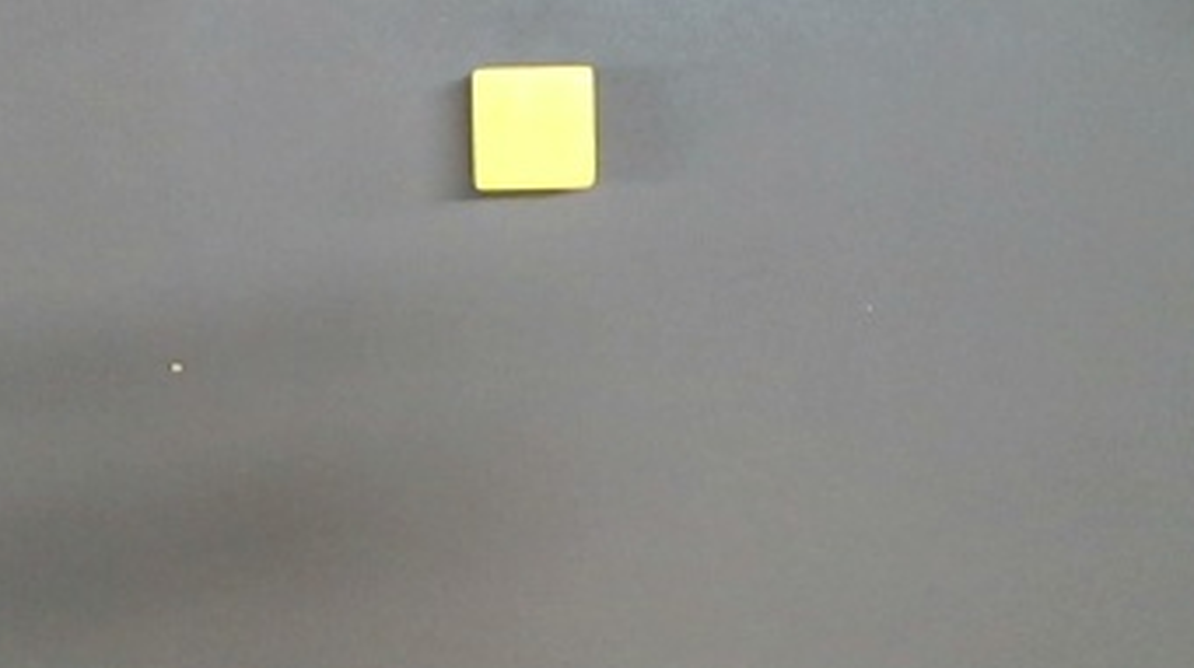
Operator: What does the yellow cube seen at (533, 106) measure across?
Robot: Close to 1.9 inches.
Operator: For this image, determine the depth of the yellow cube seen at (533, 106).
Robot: Roughly 21.9 inches from the viewpoint.
